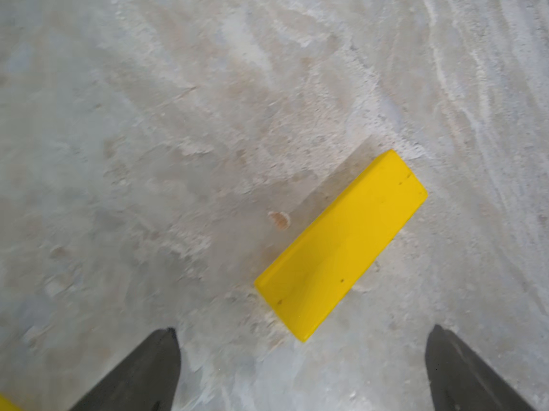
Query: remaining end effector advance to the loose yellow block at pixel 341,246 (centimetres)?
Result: Around 5.3 centimetres forward.
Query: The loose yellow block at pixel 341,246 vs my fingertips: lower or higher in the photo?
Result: In the photo, the loose yellow block at pixel 341,246 appears higher than the fingertips.
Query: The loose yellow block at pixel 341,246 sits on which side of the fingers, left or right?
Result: Easy: right.
